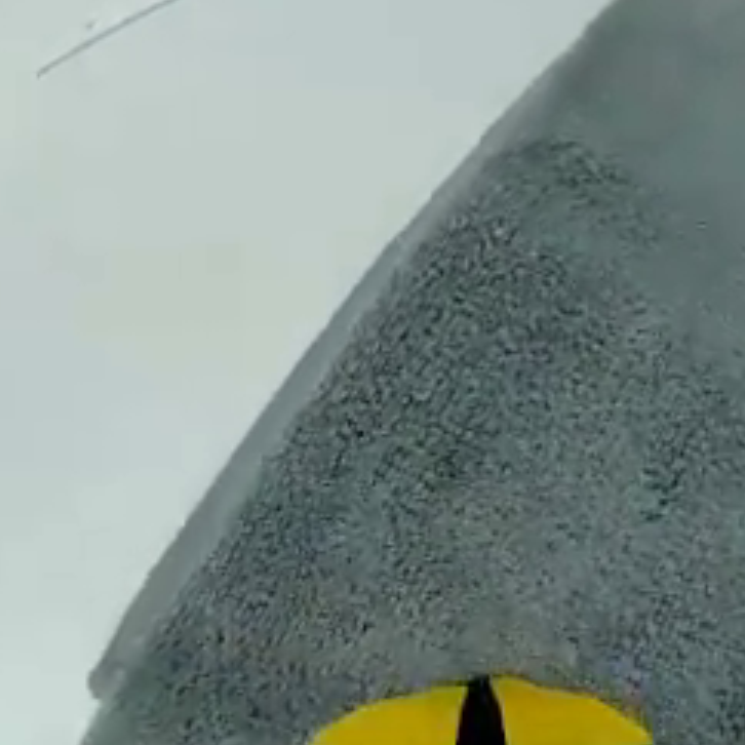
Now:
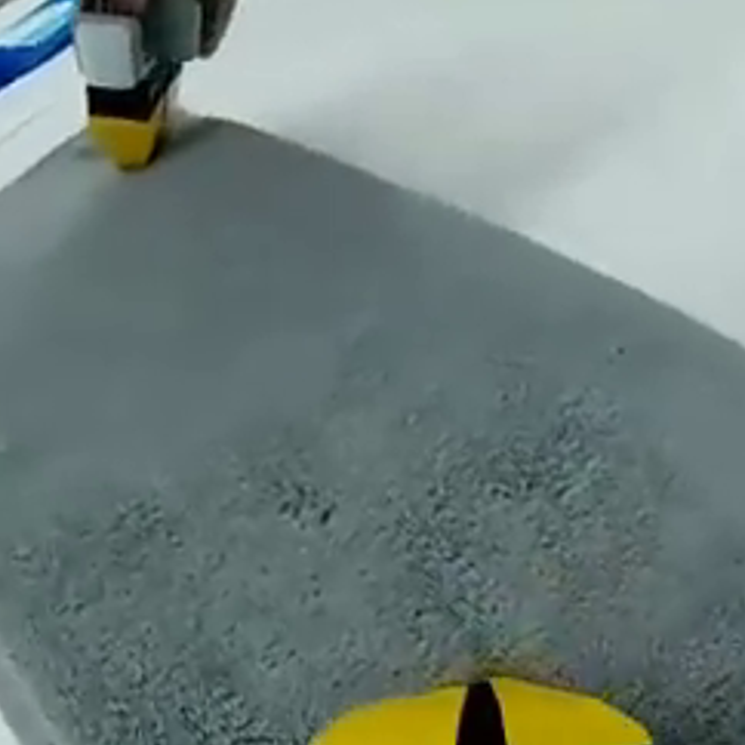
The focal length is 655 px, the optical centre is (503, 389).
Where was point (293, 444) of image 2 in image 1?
out of view
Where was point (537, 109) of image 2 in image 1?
out of view
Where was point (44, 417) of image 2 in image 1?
[645, 121]
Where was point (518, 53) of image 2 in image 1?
out of view
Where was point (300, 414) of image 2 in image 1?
out of view
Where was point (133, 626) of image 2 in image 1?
out of view
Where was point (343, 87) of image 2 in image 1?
out of view
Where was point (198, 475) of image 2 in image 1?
out of view
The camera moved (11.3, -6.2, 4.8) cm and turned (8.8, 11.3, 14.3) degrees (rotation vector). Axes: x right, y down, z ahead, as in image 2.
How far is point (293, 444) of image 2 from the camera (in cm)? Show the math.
In image 1: out of view, so can't triangulate
Depth ≈ 13.8 cm
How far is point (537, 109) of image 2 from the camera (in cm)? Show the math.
In image 1: out of view, so can't triangulate
Depth ≈ 26.6 cm
